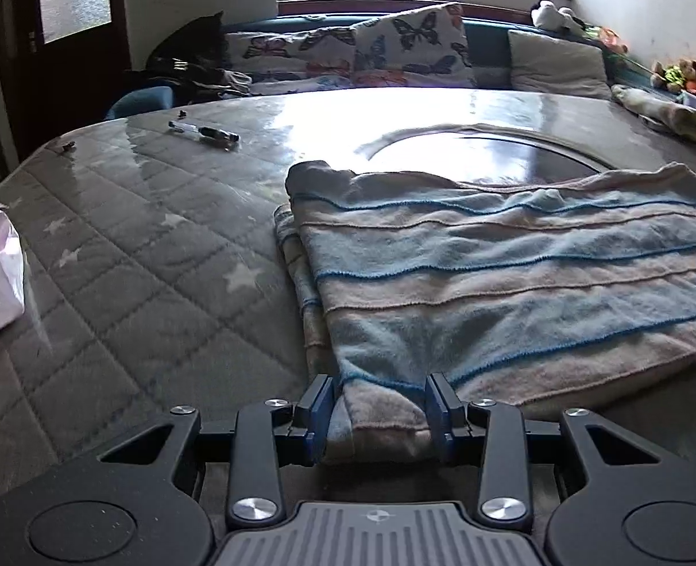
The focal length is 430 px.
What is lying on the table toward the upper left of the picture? It is a pen.
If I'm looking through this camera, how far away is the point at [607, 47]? Depth: 6.2 feet.
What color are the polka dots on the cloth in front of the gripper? It has stripes, not polka dots.
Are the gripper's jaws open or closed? Open, with a gap between them.
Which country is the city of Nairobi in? Nairobi is in Kenya.
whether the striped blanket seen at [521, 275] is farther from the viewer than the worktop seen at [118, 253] No.
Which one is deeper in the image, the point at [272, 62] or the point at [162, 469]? That would be the point at [272, 62].
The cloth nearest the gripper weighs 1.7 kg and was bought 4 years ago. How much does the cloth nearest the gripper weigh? The cloth weighs 1.7 kg.
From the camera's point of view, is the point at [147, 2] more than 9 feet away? No.
